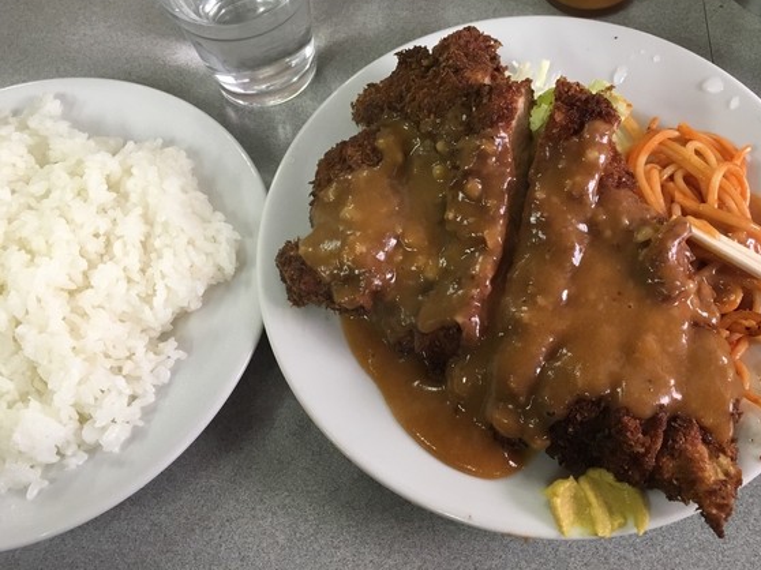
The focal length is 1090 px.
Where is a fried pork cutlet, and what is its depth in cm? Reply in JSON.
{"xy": [608, 329], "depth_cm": 45.5}
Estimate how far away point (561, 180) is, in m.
0.48
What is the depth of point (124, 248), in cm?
53.5
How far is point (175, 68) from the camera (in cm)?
65.4
